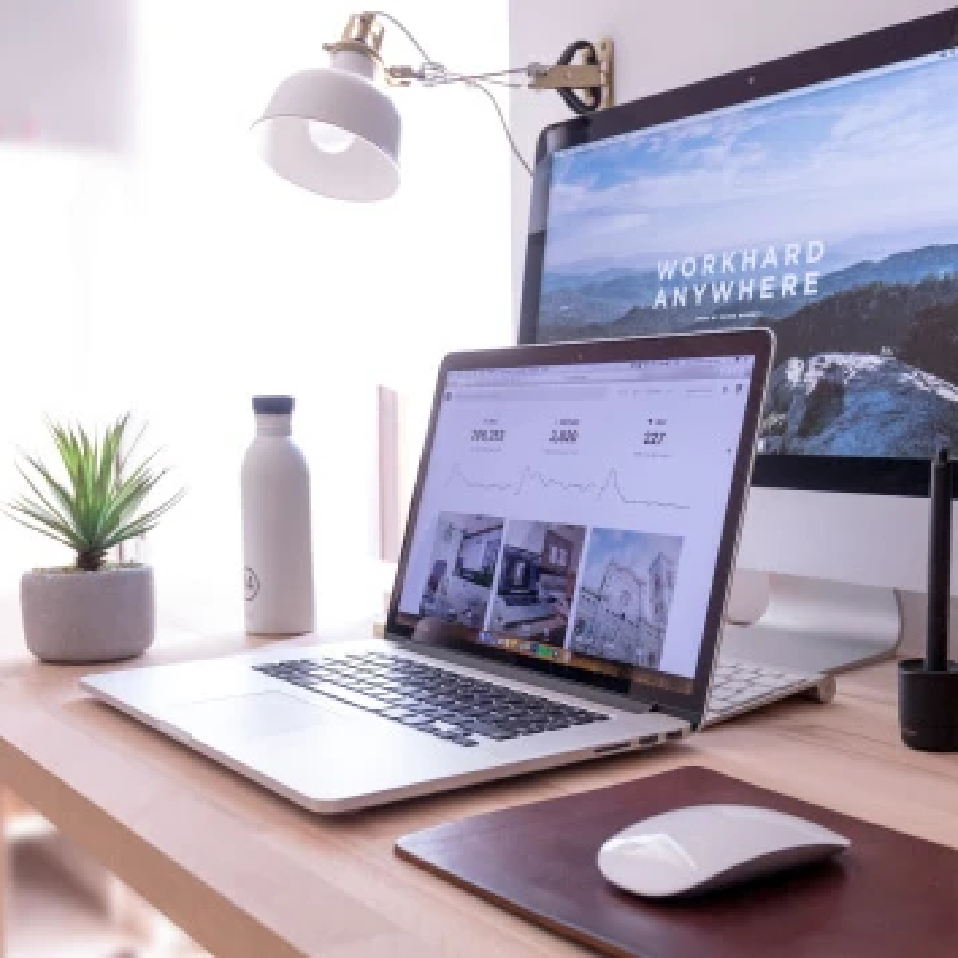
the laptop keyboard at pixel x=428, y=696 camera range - 1.014 meters
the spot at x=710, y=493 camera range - 0.990 meters
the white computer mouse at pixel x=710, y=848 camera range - 0.722 meters
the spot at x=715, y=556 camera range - 0.971 meters
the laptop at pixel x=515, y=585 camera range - 1.102 meters
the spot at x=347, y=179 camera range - 1.496 meters
